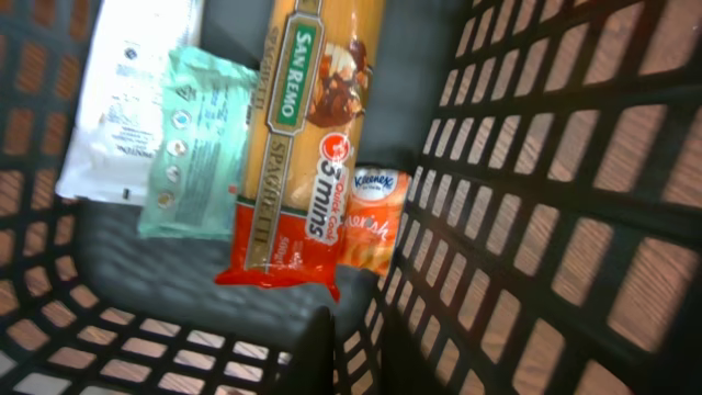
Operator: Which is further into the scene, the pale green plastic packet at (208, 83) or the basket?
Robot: The pale green plastic packet.
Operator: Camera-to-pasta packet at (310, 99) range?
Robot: 235 mm.
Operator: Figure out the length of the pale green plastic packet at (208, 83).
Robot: 124 mm.
